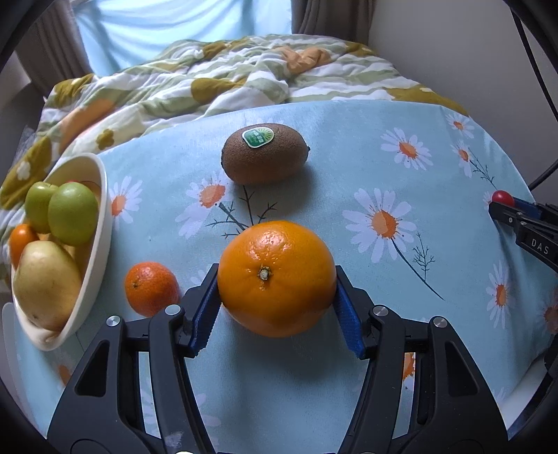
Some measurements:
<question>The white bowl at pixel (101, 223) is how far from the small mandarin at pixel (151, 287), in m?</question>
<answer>0.063 metres</answer>
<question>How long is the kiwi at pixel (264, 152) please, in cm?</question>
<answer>6.6 centimetres</answer>
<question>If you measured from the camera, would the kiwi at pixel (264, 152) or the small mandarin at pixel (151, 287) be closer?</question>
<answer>the small mandarin</answer>
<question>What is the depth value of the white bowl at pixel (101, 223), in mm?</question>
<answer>112 millimetres</answer>
